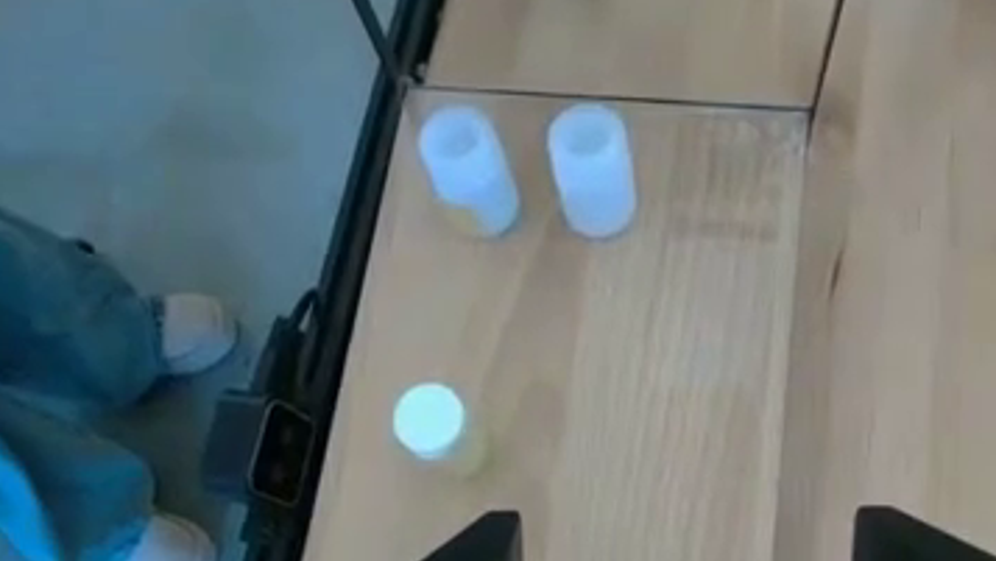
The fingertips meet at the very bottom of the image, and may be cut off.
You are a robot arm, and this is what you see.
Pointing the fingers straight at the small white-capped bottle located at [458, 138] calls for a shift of 7.1 cm to the left and 2.5 cm up.
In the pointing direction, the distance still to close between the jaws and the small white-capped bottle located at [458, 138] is 28.3 cm.
